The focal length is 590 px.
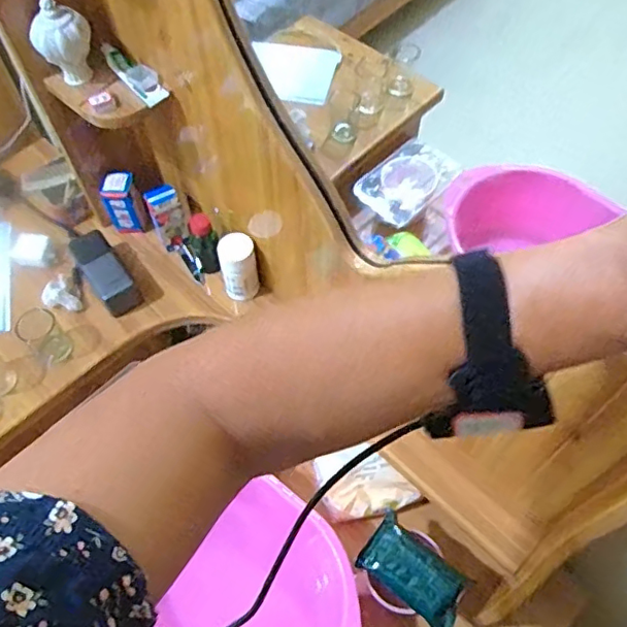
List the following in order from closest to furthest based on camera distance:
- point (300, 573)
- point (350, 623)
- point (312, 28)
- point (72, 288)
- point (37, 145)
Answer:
point (350, 623), point (300, 573), point (72, 288), point (312, 28), point (37, 145)

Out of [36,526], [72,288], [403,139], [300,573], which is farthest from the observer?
[403,139]

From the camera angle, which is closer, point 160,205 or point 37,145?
point 160,205

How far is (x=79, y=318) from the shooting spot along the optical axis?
0.850 metres

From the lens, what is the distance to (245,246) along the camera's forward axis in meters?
0.803

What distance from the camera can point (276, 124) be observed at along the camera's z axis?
0.605 metres

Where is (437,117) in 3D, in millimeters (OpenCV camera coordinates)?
(570, -902, 2769)

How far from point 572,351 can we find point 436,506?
56.4cm

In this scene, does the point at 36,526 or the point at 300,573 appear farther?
the point at 300,573

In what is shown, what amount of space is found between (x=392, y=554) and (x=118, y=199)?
0.625 m

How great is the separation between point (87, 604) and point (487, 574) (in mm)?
676

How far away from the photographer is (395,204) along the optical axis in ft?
3.250

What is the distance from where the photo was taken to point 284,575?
69.3cm

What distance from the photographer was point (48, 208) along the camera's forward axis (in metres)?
0.949

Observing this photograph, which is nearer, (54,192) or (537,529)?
(537,529)

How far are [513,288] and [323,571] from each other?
541mm

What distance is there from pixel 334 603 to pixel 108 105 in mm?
645

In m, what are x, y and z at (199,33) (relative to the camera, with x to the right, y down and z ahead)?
(-0.117, -0.286, 0.611)

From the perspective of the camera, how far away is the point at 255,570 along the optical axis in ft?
2.246

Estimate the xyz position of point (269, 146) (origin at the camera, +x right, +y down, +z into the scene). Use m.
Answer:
(-0.047, -0.175, 0.628)

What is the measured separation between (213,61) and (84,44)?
7.09 inches

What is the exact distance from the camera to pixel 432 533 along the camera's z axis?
79.6cm

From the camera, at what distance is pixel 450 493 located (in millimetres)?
758
